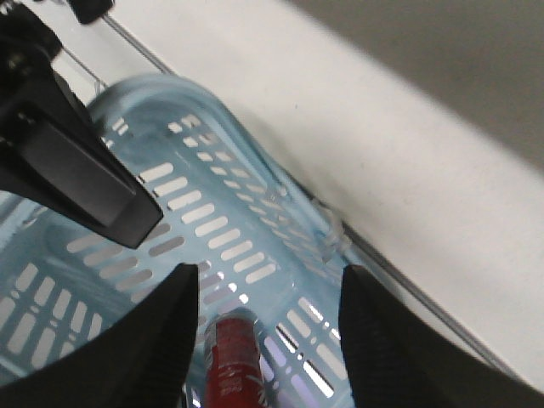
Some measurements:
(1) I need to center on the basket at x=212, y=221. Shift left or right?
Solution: Left
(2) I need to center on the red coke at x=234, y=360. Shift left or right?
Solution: Left
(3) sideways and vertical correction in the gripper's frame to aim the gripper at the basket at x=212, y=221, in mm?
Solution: Left by 52 millimetres and down by 99 millimetres
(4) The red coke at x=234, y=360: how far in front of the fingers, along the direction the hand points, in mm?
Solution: 161 millimetres
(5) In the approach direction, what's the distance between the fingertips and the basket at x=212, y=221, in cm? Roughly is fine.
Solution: 26 centimetres
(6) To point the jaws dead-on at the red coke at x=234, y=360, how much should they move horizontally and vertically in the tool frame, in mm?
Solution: Left by 27 millimetres and down by 175 millimetres
